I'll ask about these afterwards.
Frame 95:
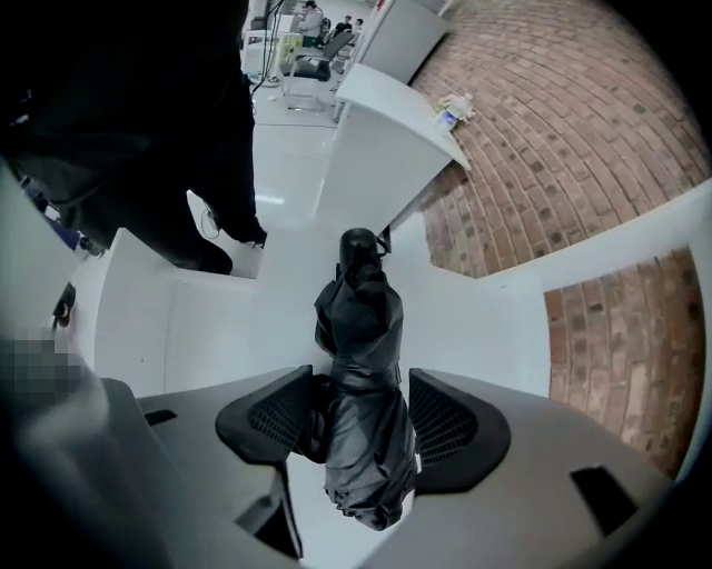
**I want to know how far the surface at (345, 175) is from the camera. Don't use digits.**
Sixty-nine centimetres

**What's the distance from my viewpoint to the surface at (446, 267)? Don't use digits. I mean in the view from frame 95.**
Seventy-four centimetres

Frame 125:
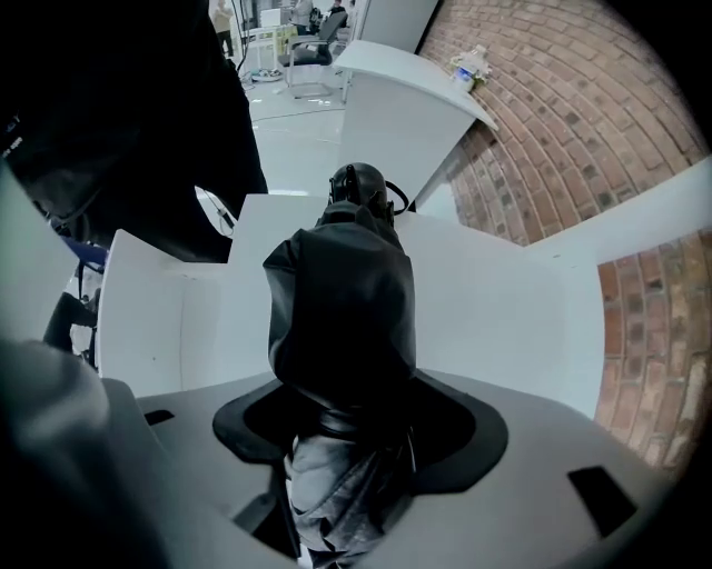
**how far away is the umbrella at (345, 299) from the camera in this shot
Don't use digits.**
Six centimetres

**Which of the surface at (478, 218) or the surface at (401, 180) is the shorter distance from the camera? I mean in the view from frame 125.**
The surface at (478, 218)

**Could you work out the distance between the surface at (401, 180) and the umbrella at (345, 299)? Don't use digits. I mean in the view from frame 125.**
Ninety centimetres

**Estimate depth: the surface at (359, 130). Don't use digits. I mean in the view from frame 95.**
Forty-eight centimetres

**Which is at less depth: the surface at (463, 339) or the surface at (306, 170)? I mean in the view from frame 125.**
The surface at (463, 339)

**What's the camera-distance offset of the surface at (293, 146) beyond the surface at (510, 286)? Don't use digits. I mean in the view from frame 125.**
Eighty-nine centimetres

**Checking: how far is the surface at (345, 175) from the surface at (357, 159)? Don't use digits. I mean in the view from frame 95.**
Ten centimetres

